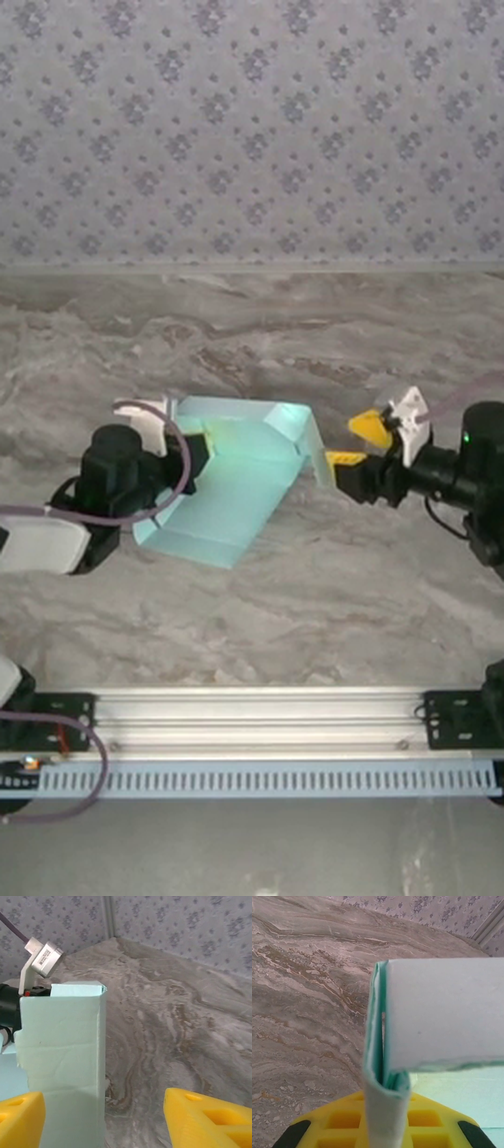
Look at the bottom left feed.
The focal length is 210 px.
**Question:** how far ahead of the gripper tips is the small sticker at 43,957 along its axis
**Answer:** About 0.194 m

**Question:** In this camera frame, is the small sticker at 43,957 above or below where the gripper is pointing, i.e. should it move up or down?
**Answer:** Up

**Question:** Which way is the small sticker at 43,957 from the fingertips, left or right, and how far?
**Answer:** Left: 0.072 m

